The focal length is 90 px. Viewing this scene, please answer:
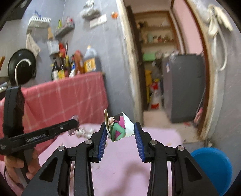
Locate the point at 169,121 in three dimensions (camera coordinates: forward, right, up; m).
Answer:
(1.131, 0.704, -0.290)

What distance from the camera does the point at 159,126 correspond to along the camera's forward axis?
1.095m

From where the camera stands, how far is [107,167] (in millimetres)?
185

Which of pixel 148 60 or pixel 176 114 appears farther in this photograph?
pixel 148 60

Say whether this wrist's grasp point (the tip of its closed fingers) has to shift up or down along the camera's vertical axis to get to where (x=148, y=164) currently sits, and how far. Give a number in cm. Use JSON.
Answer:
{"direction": "down", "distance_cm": 11.7}

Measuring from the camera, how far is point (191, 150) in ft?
1.922

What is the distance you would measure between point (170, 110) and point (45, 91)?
1.218 m

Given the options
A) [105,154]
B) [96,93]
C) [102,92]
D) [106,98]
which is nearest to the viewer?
[105,154]

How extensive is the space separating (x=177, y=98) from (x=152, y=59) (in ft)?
3.133

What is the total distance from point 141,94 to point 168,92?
1.746 feet

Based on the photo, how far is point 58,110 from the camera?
351 millimetres

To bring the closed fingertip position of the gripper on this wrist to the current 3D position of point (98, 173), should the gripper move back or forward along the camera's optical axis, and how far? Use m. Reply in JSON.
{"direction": "forward", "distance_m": 0.033}

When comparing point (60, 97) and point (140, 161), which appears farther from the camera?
point (60, 97)

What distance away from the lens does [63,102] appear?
0.375 metres

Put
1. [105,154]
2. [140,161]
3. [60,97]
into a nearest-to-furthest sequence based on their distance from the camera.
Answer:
[140,161] < [105,154] < [60,97]

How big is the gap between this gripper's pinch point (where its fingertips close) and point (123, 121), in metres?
0.009

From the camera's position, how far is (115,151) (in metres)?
0.243

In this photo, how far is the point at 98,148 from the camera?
0.072 meters

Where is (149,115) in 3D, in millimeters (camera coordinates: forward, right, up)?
(1409, 481, -241)

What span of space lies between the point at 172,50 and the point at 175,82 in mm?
1153

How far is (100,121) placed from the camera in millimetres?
664

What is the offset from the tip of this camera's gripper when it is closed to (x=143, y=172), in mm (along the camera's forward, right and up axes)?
(27, 52, -125)

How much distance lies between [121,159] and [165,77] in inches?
49.31

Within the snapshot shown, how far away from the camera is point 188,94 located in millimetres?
872

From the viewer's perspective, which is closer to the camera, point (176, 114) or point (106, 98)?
point (106, 98)

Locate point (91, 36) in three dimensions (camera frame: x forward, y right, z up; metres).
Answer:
(0.661, -0.248, 0.578)

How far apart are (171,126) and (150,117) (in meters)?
0.404
